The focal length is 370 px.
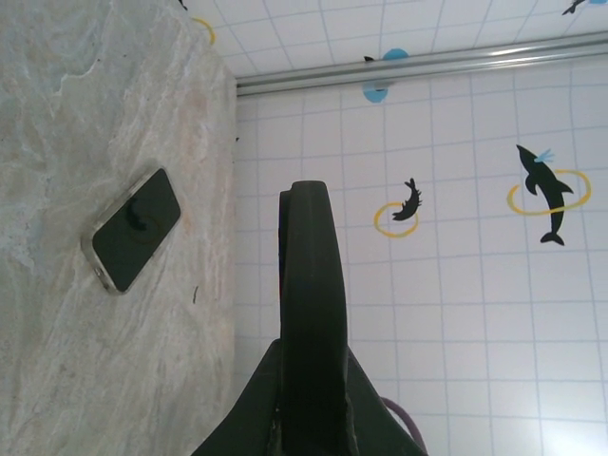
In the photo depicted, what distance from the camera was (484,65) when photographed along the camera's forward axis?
679 mm

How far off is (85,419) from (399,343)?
0.514 meters

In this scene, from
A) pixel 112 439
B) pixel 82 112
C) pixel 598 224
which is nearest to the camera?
pixel 82 112

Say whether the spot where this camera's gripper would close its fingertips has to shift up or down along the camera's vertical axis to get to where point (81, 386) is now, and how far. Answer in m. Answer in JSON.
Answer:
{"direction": "down", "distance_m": 0.102}

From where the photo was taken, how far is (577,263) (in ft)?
2.089

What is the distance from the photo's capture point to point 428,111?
27.98 inches

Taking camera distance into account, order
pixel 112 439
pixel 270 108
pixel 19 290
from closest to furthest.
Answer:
pixel 19 290 < pixel 112 439 < pixel 270 108

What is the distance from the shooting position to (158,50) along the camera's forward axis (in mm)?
456

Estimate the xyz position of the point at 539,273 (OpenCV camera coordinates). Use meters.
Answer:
(0.414, 0.076, 0.647)

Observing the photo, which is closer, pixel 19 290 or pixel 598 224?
pixel 19 290

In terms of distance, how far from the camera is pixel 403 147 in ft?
2.341

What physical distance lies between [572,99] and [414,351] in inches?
21.10

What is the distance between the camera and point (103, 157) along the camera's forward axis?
357mm

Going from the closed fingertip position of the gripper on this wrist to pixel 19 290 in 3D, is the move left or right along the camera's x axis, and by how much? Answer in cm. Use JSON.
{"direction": "left", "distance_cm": 20.7}

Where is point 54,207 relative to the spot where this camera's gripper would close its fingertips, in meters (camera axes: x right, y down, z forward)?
(-0.203, -0.051, 0.204)

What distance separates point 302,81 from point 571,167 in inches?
20.40

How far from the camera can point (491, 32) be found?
0.633 meters

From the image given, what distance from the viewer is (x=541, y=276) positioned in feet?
2.117

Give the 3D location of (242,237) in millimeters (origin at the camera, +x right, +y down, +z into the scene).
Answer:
(-122, 15, 754)

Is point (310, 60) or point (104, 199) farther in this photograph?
point (310, 60)

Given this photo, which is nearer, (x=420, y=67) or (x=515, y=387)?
(x=515, y=387)

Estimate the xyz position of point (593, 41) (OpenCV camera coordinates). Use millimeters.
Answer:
(502, -326, 638)

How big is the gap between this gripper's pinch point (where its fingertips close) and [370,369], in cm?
64.1

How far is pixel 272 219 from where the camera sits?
748 mm

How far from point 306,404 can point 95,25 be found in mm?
415

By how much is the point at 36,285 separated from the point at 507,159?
71.9 centimetres

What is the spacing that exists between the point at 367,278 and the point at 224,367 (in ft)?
0.976
